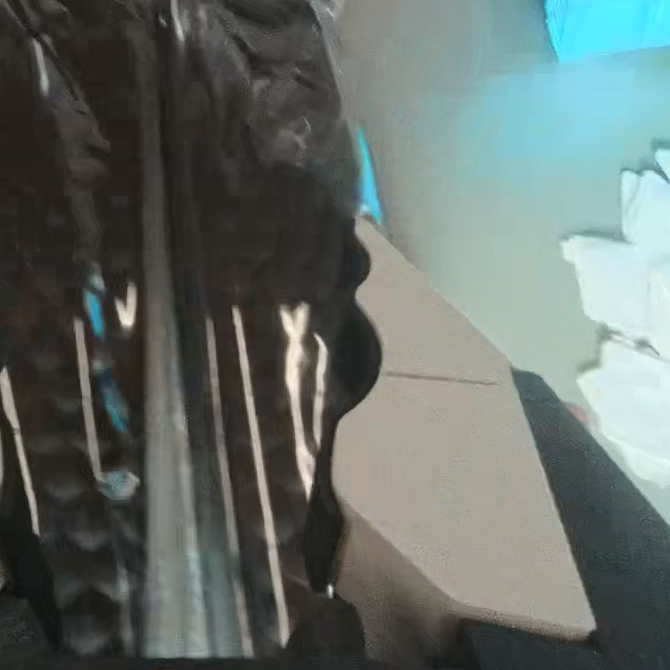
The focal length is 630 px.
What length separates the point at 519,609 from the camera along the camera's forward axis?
0.07 metres

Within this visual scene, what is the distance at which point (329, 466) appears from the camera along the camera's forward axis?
0.268 ft

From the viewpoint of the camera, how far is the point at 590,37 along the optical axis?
1.253 feet

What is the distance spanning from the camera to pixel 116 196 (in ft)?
0.77

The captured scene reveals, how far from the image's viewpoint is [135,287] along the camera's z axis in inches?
8.91

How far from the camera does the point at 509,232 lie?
33.7 centimetres

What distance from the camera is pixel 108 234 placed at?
8.98 inches
